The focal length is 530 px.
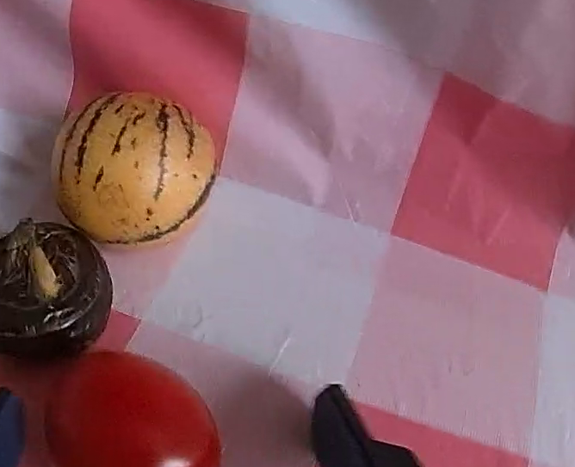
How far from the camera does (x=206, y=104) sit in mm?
156

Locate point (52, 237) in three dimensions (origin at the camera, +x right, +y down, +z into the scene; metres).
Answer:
(-0.059, 0.001, 0.126)

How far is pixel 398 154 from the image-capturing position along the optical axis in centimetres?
15.7

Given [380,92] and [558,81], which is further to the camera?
[380,92]

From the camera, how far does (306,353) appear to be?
0.137 metres

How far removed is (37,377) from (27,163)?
0.259 ft

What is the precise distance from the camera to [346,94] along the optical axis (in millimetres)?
148

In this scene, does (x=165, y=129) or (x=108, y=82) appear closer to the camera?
(x=165, y=129)

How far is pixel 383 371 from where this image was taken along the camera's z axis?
136mm

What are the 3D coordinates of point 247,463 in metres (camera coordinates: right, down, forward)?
(-0.008, 0.054, 0.116)

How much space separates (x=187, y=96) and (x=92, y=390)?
3.72 inches

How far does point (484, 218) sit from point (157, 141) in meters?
0.101

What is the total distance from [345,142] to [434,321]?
0.058 metres

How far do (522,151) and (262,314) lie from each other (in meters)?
0.091

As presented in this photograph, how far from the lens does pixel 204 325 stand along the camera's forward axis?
0.140m

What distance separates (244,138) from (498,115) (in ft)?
0.254

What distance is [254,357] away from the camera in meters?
0.135

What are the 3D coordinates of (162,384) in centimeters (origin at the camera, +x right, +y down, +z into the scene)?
(-2.5, 3.0, 10.2)

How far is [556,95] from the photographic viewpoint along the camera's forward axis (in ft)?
0.424

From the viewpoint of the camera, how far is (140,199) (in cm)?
12.7

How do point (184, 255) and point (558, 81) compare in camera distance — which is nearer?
point (558, 81)
